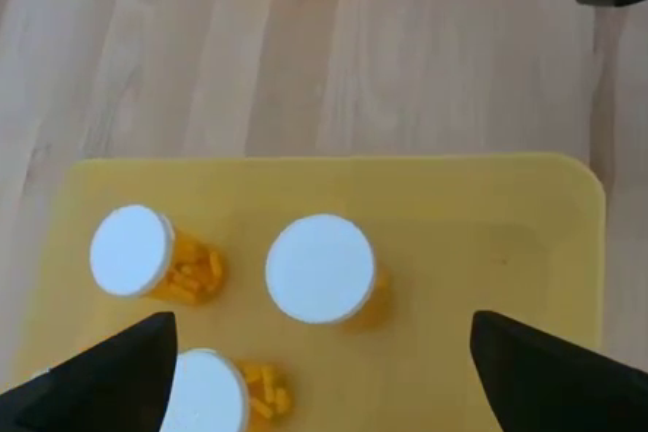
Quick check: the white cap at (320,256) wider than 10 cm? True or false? False
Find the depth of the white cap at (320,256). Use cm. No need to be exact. 19 cm
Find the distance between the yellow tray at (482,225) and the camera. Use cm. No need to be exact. 23 cm
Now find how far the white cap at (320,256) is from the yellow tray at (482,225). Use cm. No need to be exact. 10 cm
